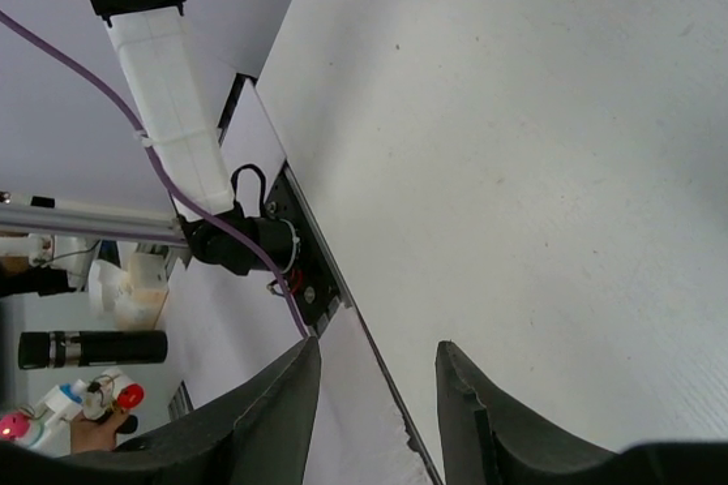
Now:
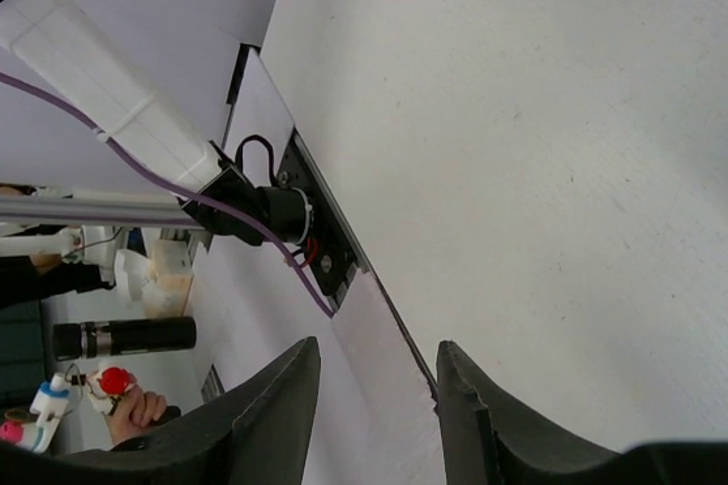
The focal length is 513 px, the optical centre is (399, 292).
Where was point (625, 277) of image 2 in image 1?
[589, 337]
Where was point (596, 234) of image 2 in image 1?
[566, 296]
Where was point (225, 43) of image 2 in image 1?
[220, 70]
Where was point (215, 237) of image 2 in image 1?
[195, 255]
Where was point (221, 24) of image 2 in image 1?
[219, 53]
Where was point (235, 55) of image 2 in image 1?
[230, 83]
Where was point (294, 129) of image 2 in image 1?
[285, 162]
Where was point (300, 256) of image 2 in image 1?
[283, 285]
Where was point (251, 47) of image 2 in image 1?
[247, 77]
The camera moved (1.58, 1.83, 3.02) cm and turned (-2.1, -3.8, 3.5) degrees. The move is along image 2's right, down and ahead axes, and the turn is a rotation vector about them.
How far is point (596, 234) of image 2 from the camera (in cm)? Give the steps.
Same point in image 1: (566, 296)
Lens distortion: small
Corrected for the turn = (566, 296) rotated by (2.1, 3.8, -3.5) degrees = (604, 266)
Disparity in y = 266 − 234 = 32 px
Pixels from centre = 266 − 292 = -26 px
Depth = (focal length × move down − pixels from centre × move ahead) / disparity = (513 × 1.83 − (-26) × 3.02) / 32 = (938.79 − (-78.52)) / 32 = 1017.31 / 32 = 31.8 cm
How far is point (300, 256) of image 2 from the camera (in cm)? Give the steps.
Same point in image 1: (283, 285)
Lens distortion: small
Corrected for the turn = (283, 285) rotated by (2.1, 3.8, -3.5) degrees = (317, 272)
Disparity in x = 317 − 300 = 17 px
Pixels from centre = 317 − 399 = -82 px
Depth = (focal length × move right − pixels from centre × move ahead) / disparity = (513 × 1.58 − (-82) × 3.02) / 17 = (810.54 − (-247.64)) / 17 = 1058.18 / 17 = 62.2 cm
